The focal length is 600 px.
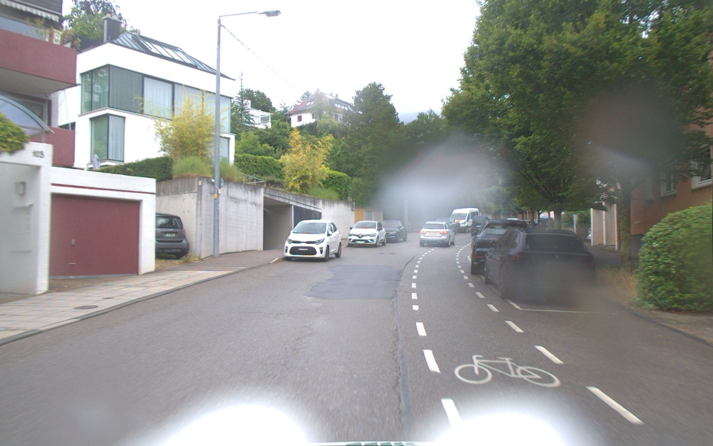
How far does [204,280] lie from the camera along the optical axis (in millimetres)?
14877

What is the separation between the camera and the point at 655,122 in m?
13.2

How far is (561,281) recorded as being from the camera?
1178 centimetres

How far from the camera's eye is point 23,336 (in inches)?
299

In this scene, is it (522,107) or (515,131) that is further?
(515,131)

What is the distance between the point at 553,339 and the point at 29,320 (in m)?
7.59

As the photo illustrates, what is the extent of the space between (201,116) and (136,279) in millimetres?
12739

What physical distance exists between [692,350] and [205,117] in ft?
74.1

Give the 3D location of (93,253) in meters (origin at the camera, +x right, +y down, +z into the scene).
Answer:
(-7.33, 0.88, 16.32)

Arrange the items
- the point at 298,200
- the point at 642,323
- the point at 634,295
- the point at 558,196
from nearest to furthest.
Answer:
the point at 642,323 → the point at 634,295 → the point at 558,196 → the point at 298,200

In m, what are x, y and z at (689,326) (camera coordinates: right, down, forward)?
(5.33, 1.66, 9.77)

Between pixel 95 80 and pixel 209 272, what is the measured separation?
26373 millimetres

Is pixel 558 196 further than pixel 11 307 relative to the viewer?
Yes

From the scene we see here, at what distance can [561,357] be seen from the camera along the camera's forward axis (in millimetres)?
7170

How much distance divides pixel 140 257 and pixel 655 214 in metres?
17.9

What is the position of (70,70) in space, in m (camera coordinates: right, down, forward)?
(-9.82, -4.78, 20.20)

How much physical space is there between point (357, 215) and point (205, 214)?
31.3 metres

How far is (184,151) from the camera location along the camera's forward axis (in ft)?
83.9

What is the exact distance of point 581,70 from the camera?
1246 centimetres

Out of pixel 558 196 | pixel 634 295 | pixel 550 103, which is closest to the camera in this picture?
pixel 634 295

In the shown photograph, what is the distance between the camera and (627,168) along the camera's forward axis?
1323 centimetres

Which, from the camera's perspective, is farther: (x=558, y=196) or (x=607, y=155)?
(x=558, y=196)

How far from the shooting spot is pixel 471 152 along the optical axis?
2246 cm
